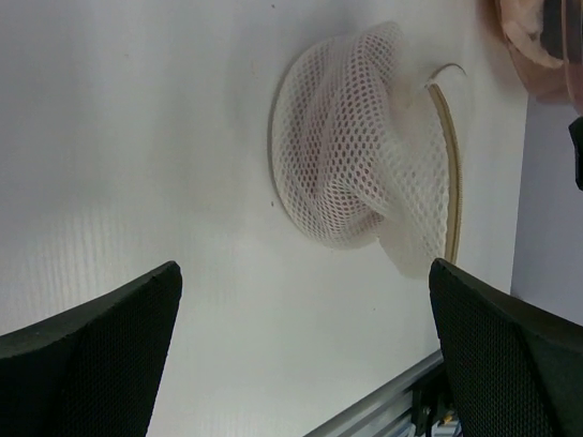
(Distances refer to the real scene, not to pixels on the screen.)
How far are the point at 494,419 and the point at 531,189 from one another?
0.757 m

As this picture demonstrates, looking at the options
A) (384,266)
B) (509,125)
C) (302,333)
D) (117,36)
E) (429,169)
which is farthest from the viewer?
(509,125)

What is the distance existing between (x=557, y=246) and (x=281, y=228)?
0.629 meters

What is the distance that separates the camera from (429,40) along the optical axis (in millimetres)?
436

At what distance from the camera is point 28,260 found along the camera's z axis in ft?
0.666

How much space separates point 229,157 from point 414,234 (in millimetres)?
129

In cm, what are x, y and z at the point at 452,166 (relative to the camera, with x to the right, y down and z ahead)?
(9.7, -3.1, 24.9)

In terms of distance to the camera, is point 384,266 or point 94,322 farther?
point 384,266

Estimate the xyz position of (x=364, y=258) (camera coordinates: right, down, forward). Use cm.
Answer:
(7.0, 3.8, 39.9)

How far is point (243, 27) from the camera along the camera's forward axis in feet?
0.895

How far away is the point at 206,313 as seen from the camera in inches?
10.96

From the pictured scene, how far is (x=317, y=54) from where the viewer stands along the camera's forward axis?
32.1 centimetres

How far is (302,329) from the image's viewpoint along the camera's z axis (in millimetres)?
348

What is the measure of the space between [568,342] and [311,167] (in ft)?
0.762

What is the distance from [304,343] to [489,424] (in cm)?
26.2

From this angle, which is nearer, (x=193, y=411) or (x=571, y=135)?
(x=193, y=411)

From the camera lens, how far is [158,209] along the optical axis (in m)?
0.246

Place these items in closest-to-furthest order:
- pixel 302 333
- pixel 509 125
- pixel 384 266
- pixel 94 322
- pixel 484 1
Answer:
1. pixel 94 322
2. pixel 302 333
3. pixel 384 266
4. pixel 484 1
5. pixel 509 125

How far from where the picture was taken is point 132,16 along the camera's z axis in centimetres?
22.3

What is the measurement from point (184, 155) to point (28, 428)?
19.9cm

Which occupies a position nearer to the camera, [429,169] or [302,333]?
[429,169]

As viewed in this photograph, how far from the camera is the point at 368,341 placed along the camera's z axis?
42.1cm

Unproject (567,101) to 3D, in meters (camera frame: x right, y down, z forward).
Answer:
(0.377, -0.161, 0.555)
